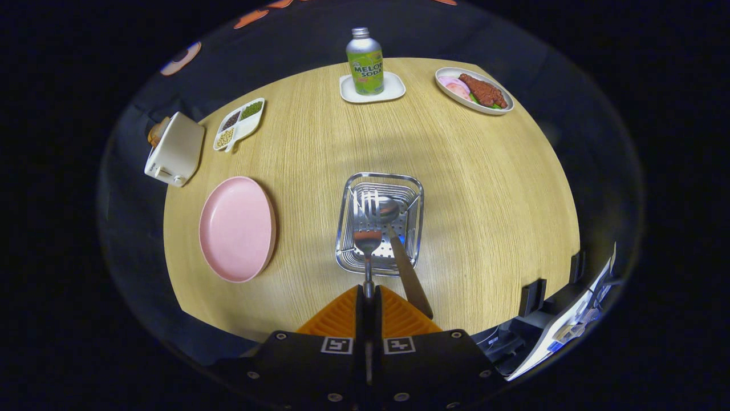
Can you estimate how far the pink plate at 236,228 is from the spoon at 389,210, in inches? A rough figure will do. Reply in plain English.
Roughly 11 inches in a straight line.
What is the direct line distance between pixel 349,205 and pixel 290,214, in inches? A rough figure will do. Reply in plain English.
It's about 4 inches.
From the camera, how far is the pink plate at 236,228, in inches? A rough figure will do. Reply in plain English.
Close to 11 inches.
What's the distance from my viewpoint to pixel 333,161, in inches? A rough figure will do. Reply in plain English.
Roughly 12 inches.
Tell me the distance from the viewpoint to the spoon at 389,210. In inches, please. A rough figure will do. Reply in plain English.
Around 10 inches.
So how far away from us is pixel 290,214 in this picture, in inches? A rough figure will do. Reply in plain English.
Looks like 11 inches.
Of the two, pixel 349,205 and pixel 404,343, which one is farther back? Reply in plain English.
Pixel 349,205 is further away.
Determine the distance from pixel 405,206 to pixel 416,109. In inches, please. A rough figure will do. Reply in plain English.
roughly 9 inches
